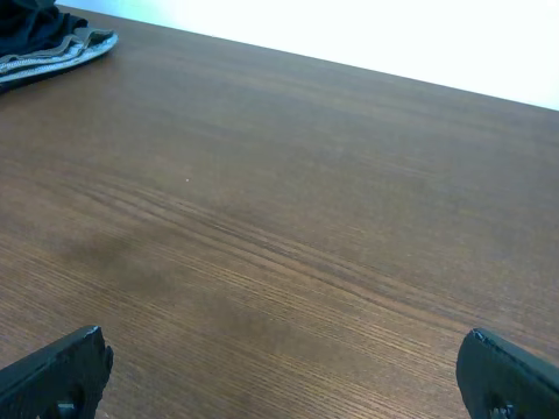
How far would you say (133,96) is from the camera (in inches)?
18.83

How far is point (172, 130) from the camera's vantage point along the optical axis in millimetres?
424

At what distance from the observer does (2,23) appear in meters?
0.45

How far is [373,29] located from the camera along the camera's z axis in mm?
545

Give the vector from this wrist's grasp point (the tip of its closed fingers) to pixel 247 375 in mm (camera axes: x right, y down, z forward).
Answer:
(-20, 67, 135)

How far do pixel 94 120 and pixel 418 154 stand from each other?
0.37 metres

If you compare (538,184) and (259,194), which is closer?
(259,194)

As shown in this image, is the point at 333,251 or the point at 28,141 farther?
the point at 28,141

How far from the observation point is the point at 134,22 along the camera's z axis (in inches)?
26.65

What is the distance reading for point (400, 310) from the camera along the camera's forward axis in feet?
0.88

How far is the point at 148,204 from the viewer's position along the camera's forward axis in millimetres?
336

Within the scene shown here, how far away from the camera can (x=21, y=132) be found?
40.7 cm

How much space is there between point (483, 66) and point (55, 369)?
602 millimetres

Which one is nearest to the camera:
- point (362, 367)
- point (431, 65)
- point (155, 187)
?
point (362, 367)

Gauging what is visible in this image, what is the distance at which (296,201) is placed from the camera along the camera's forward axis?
34.8cm

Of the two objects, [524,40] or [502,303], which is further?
[524,40]

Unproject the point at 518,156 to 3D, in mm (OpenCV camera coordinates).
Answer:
(273, -60, 425)

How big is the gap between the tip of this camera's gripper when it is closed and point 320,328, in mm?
170

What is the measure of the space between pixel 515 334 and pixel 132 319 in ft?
0.86

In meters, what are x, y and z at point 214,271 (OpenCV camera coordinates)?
(-0.049, 0.047, 0.286)

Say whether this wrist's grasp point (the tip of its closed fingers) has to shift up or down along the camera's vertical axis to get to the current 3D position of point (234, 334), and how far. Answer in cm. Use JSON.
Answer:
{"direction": "down", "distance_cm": 4.8}

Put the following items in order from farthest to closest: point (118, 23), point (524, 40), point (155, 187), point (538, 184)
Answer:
point (118, 23), point (524, 40), point (538, 184), point (155, 187)

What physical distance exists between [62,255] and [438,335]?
281mm

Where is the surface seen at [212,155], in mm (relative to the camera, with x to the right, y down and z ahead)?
(-70, -56, 394)

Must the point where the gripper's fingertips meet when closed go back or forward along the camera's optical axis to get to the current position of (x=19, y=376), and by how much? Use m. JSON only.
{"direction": "back", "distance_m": 0.029}

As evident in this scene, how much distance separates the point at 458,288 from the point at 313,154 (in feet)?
0.65

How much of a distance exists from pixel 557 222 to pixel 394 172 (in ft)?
0.51
